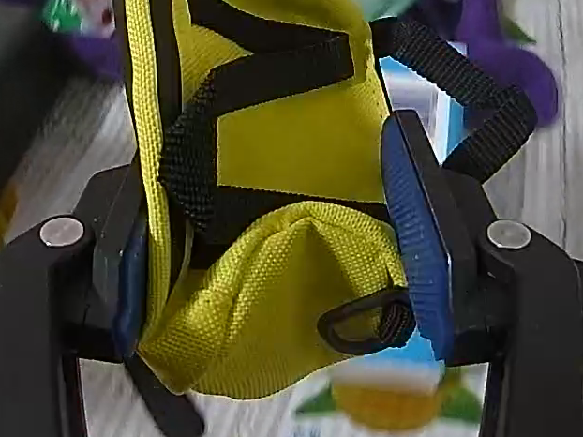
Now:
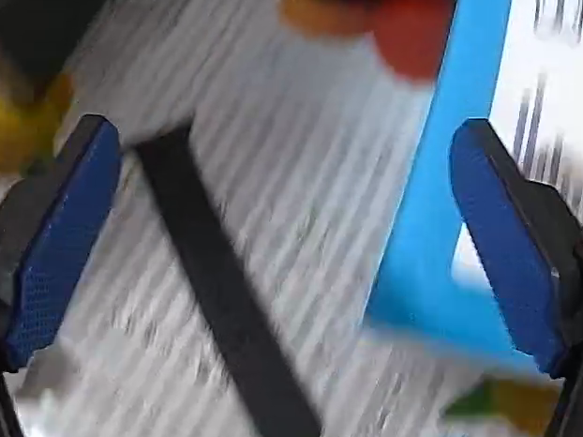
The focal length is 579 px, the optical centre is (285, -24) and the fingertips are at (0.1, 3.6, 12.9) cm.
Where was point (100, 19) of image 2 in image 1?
[34, 144]
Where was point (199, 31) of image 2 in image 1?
[107, 150]
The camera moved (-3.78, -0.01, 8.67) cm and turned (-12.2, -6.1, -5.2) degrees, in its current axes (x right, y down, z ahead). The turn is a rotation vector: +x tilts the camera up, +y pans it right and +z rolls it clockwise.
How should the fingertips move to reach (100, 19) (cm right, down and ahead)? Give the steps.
In image 1: (34, 144)
Lens distortion: too large to triangulate
Estimated depth ~ 26.6 cm
Right of the camera ~ -8.8 cm
Down from the camera ~ 2.1 cm
From the fingertips = (right, down, depth) - fingertips = (-8.8, 2.1, 26.6) - (0.1, 3.6, 12.9) = (-8.9, -1.5, 13.7) cm
Between the fingers? no
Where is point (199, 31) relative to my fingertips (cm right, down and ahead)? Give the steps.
In image 1: (107, 150)
Lens distortion: too large to triangulate
Estimated depth ~ 25.5 cm
Right of the camera = (x - centre x) * depth / focal length = (199 - 285) * 25.5 / 579 = -3.8 cm
Down from the camera = (y - centre y) * depth / focal length = (31 - (-24)) * 25.5 / 579 = 2.4 cm
From the fingertips = (right, down, depth) - fingertips = (-3.8, 2.4, 25.5) - (0.1, 3.6, 12.9) = (-3.9, -1.2, 12.6) cm
Between the fingers? no
